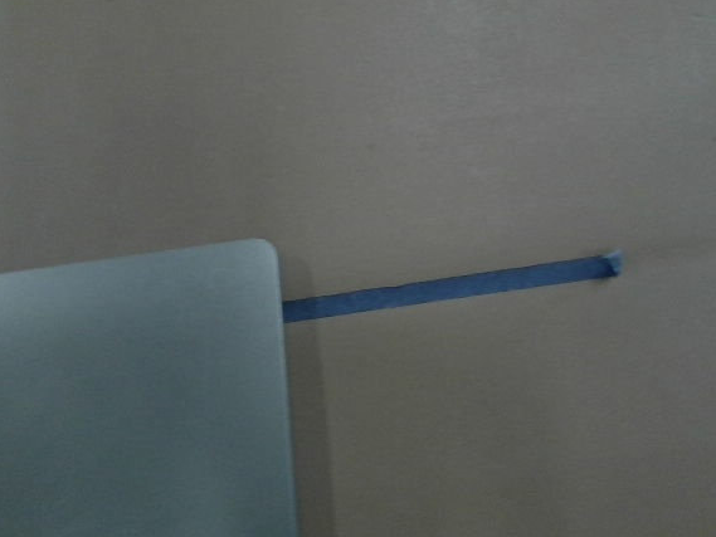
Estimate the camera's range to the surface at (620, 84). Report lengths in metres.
0.284 metres
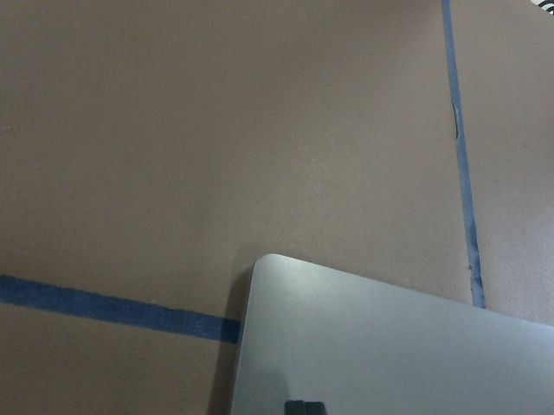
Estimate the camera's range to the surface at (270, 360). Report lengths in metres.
0.173 metres
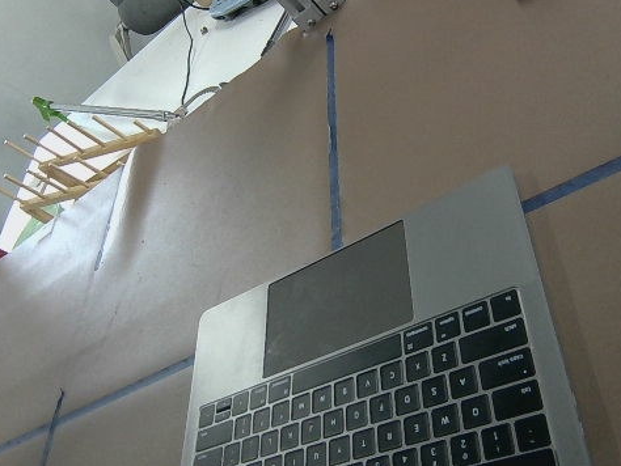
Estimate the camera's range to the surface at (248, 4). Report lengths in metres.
1.161 metres
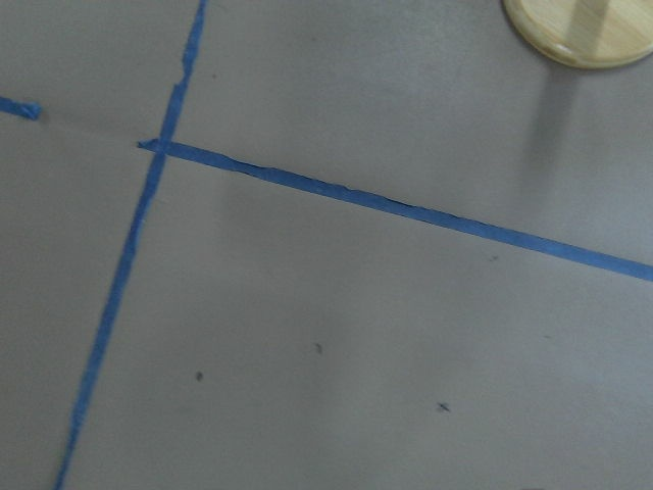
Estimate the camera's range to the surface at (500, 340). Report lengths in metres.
0.325 metres
